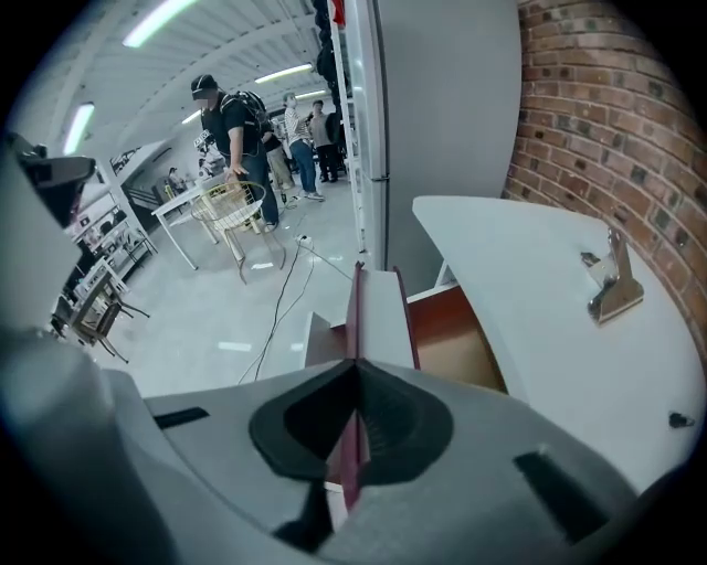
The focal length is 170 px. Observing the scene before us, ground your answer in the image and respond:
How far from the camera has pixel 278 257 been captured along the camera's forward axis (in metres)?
1.444

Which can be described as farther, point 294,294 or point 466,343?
point 294,294

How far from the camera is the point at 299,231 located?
173.5 centimetres

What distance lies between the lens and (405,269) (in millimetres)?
780

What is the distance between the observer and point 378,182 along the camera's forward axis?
0.489 m

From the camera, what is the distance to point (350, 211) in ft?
6.353

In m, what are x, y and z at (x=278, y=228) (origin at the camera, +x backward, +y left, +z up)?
(-1.859, 0.918, 0.586)

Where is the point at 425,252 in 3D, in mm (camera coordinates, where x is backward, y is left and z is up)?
(-709, -316, 114)

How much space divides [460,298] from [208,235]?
10.748ft

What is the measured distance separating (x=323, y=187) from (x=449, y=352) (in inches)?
128.96

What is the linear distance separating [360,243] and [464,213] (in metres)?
1.142

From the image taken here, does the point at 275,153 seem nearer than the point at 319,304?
No

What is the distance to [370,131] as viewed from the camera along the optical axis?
380 mm

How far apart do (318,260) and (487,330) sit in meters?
1.322

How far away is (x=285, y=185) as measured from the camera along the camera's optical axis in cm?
308.4

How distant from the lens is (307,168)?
222.4 cm

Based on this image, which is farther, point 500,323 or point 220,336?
point 220,336
